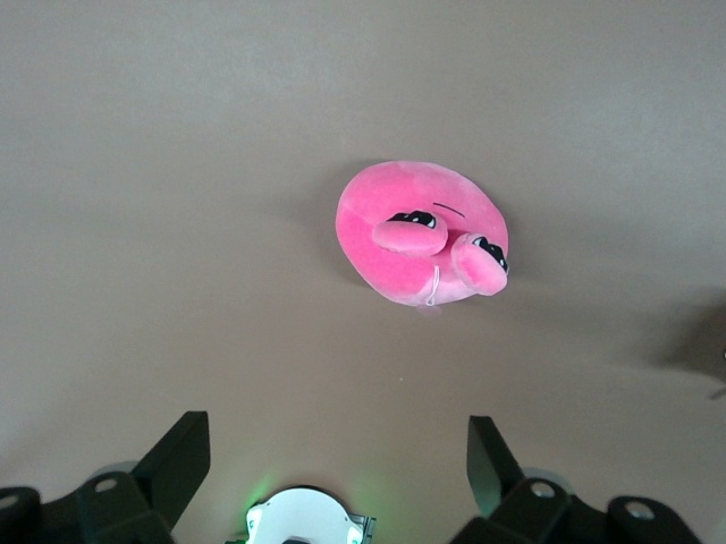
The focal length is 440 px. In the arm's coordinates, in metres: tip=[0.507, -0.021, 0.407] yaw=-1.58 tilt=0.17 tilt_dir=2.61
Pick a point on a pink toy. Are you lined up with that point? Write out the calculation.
Pink toy: pixel (422, 232)
Going straight down, the gripper lands at: (380, 271)
Offset right in the picture ≈ 0.040 m
Offset up in the picture ≈ 0.047 m
Picture right, in the arm's axes = (cos(yaw), sin(yaw)) = (cos(-1.58), sin(-1.58)) = (-0.009, -1.000)
Picture up, in the arm's axes = (-sin(yaw), cos(yaw)) = (1.000, -0.009)
Move = offset right * picture right + offset up * picture up = 0.040 * (-0.009, -1.000) + 0.047 * (1.000, -0.009) = (0.047, -0.040) m
New position = tip + move = (0.507, -0.021) + (0.047, -0.040) = (0.554, -0.061) m
Distance to move = sqrt(0.047^2 + (-0.040)^2) = 0.062 m
Lined up (within 0.02 m)? 0.062 >= 0.02, so no
